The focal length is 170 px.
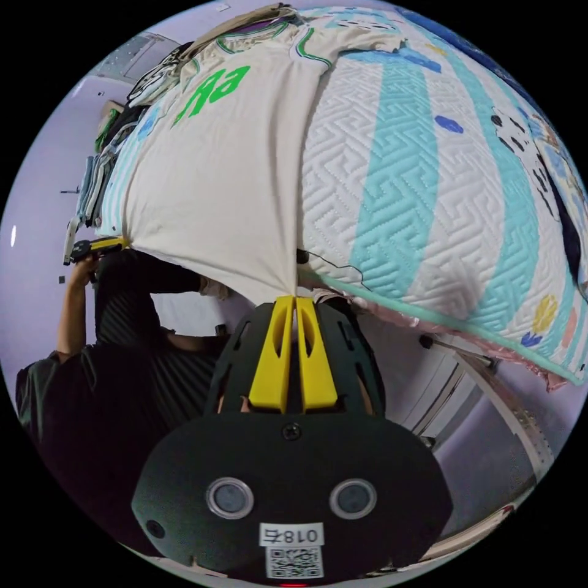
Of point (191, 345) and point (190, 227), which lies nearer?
point (190, 227)

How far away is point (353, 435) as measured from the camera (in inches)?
1.66

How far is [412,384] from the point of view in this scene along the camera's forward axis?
612 mm

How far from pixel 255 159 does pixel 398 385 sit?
35.17 inches

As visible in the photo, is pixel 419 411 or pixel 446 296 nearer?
pixel 446 296

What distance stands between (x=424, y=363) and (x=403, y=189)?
2.521 ft

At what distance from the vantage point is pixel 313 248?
153 mm

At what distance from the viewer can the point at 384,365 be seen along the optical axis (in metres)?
0.657

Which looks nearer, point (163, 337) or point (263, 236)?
point (263, 236)

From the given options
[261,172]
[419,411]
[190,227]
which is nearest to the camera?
[261,172]

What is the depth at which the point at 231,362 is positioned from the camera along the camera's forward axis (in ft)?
0.237

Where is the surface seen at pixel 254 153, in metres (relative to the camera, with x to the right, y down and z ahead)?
(-0.041, -0.153, 0.141)

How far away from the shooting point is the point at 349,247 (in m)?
0.139

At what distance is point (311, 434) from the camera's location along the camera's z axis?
0.044 meters

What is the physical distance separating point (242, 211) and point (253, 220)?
19mm

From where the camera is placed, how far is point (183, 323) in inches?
39.81

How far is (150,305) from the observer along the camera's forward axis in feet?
1.324

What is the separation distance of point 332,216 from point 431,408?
0.980m

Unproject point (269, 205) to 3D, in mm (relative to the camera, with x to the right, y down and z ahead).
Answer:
(-23, -90, 151)

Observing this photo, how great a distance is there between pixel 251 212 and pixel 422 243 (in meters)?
0.163

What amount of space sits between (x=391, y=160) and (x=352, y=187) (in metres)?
0.044

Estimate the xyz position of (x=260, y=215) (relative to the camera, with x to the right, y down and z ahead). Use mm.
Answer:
(-33, -84, 160)

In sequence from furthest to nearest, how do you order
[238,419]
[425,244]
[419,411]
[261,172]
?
[419,411] → [261,172] → [425,244] → [238,419]
